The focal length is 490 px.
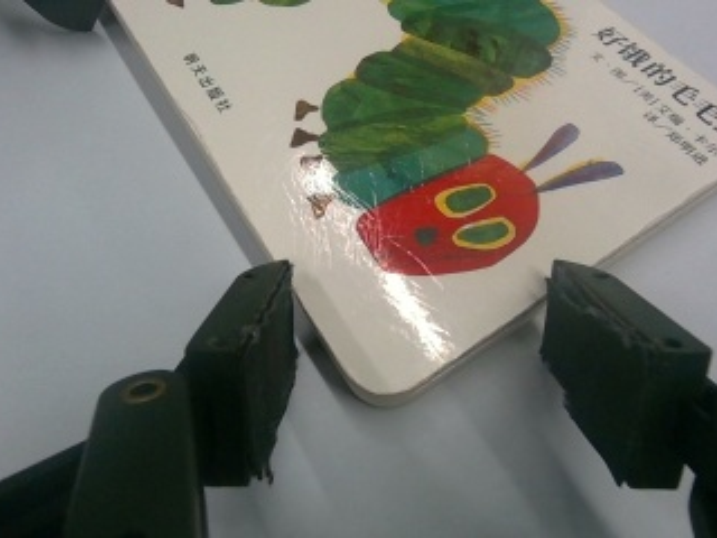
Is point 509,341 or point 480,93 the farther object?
point 480,93

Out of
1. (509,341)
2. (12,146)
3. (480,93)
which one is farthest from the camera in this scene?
(12,146)

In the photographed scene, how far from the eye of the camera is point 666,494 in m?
0.085

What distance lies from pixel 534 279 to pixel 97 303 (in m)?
0.100

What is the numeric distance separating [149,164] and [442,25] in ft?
0.301

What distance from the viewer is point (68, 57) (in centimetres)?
16.4

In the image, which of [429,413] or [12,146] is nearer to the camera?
[429,413]

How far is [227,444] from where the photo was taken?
6.7 cm

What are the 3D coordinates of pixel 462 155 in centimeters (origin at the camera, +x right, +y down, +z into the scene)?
(2.4, -2.6, 11.0)

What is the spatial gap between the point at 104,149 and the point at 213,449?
11.0cm

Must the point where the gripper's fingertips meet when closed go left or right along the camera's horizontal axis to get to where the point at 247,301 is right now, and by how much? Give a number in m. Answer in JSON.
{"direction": "left", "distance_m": 0.031}

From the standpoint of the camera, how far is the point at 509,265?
0.320 feet

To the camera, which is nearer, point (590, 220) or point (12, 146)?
point (590, 220)

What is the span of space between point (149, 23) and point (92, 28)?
3.8 centimetres

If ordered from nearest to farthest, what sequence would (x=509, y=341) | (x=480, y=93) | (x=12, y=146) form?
(x=509, y=341) → (x=480, y=93) → (x=12, y=146)

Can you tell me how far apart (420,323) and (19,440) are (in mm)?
86

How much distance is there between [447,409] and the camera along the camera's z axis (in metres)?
0.101

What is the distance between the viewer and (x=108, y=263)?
0.403 ft

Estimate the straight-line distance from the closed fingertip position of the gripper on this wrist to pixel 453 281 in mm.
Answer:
18

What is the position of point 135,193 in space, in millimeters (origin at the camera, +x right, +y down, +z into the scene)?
(-60, -20, 133)

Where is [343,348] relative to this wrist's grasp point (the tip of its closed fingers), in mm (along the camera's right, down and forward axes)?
(-16, 6, -20)

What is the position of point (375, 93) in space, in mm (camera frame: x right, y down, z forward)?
(4, -45, 123)

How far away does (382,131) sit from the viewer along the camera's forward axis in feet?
0.380

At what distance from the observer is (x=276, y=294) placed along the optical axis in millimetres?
80

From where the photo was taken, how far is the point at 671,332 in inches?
2.53

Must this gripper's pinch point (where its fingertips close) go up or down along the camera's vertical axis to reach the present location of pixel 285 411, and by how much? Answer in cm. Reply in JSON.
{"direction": "down", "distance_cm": 1.9}
